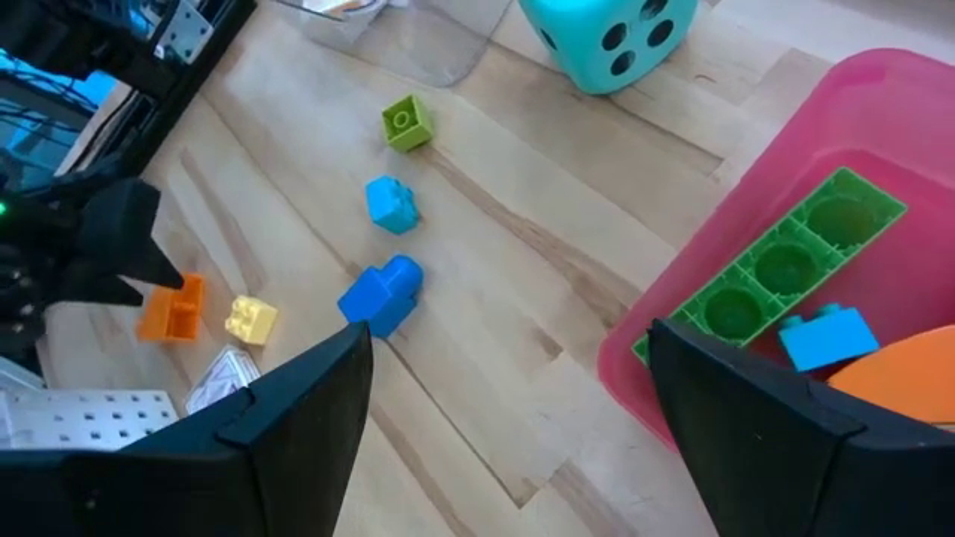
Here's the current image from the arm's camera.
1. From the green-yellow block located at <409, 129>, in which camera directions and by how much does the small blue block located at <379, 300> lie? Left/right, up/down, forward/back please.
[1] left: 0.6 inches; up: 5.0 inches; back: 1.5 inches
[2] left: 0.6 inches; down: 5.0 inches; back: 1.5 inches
[2] left: 0.6 inches; down: 5.0 inches; back: 1.5 inches
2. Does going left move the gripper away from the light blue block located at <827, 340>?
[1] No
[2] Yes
[2] Yes
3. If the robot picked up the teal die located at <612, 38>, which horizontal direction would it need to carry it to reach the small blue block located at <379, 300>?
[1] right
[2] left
[2] left
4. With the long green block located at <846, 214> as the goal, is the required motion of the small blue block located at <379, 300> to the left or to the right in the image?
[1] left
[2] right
[2] right
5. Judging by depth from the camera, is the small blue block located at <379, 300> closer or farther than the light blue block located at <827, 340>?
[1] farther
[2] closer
[1] farther
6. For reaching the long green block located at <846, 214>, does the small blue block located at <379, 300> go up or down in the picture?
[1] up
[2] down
[1] up
